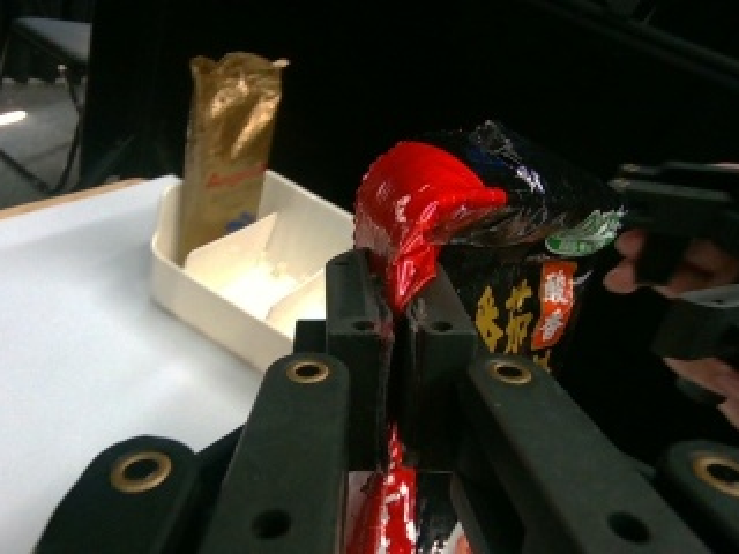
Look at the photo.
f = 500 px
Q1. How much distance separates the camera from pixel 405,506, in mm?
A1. 87 millimetres

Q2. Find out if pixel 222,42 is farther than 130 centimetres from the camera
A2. no

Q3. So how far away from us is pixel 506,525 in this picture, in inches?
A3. 2.7 inches

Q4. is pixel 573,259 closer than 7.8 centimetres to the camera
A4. no

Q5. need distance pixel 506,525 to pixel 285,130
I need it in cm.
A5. 90.4 centimetres

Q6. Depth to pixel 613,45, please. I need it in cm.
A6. 59.9 centimetres

